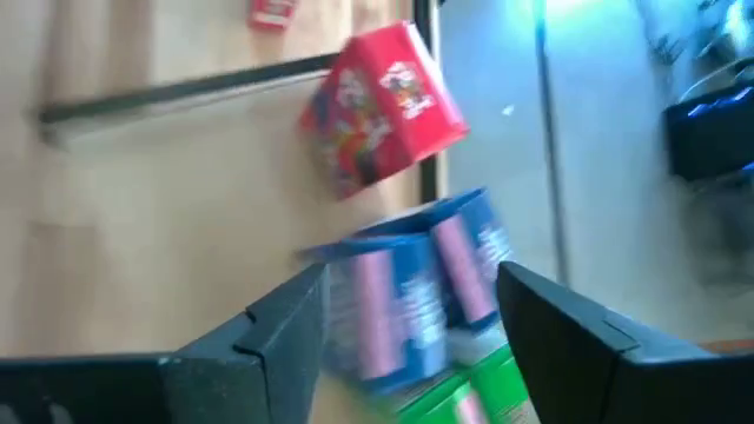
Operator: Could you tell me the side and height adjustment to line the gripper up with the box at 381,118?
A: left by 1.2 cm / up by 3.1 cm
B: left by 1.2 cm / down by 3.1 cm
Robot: A
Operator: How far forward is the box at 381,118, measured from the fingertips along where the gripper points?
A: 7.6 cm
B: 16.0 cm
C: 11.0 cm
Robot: C
